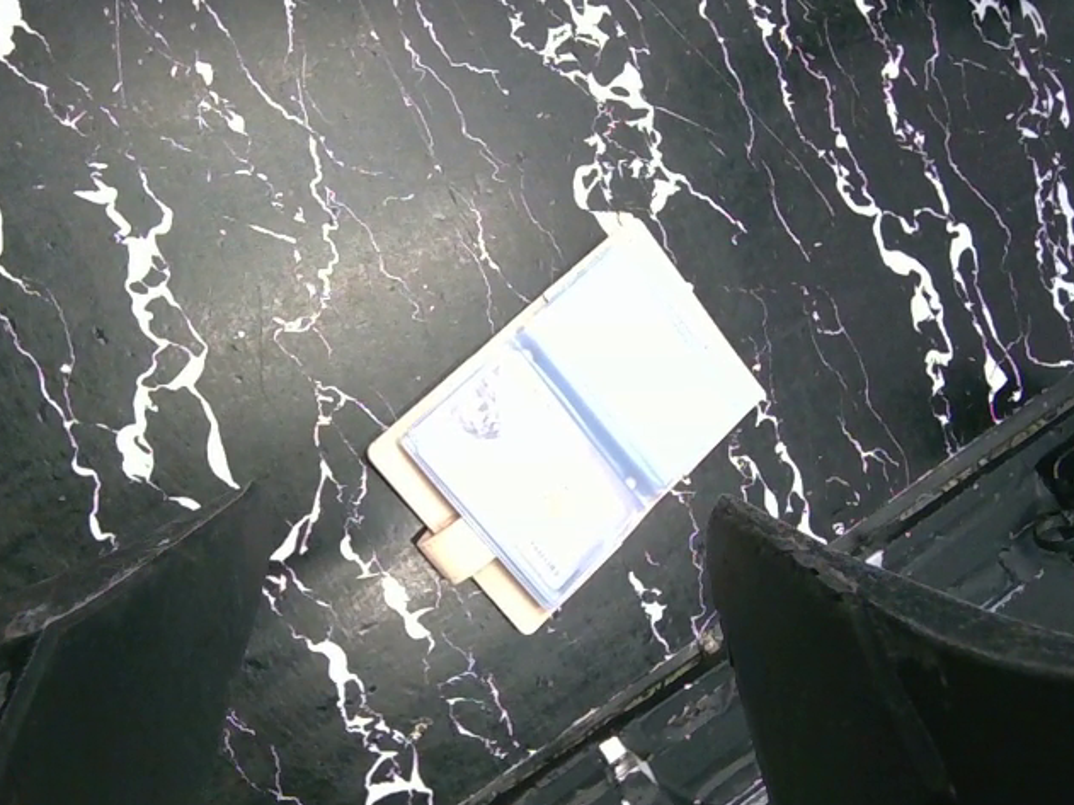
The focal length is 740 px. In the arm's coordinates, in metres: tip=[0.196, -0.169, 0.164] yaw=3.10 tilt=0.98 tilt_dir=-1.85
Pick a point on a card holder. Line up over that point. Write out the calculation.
Card holder: at (577, 434)
Spot straight below the gripper: (362, 483)
Gap right in the image ≈ 0.088 m
Gap up in the image ≈ 0.020 m
Image right, in the arm's axes = (cos(yaw), sin(yaw)) = (cos(3.10), sin(3.10)) = (-0.999, 0.042)
Image up, in the arm's axes = (-sin(yaw), cos(yaw)) = (-0.042, -0.999)
Move = gap right · image right + gap up · image up = 0.088 · (-0.999, 0.042) + 0.020 · (-0.042, -0.999) = (-0.089, -0.016) m
Target = tip + move = (0.196, -0.169) + (-0.089, -0.016) = (0.107, -0.185) m
Distance to move = √((-0.089)² + (-0.016)²) = 0.090 m
Already lined up (within 0.02 m)? 0.090 ≥ 0.02, so no
